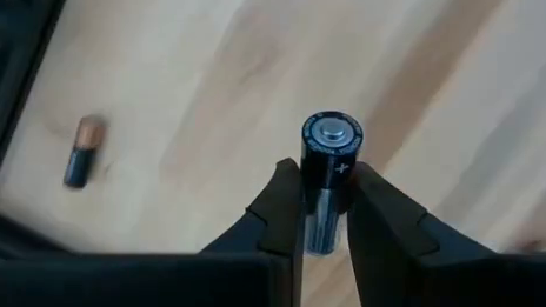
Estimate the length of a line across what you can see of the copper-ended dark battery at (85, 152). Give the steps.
Real size ≈ 5.3 cm
Edges: (76, 187), (95, 116)
Size in pixels = √((95 − 76)² + (187 − 116)²) = 73 px
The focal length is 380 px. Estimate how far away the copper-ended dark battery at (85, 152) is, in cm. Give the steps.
Depth = focal length × real size / size in pixels = 380 × 5.3 / 73 = 27.6 cm
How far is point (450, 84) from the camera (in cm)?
23.7
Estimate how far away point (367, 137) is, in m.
0.249
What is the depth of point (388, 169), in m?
0.253
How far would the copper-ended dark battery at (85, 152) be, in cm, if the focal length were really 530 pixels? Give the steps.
Depth = focal length × real size / size in pixels = 530 × 5.3 / 73 = 38.5 cm
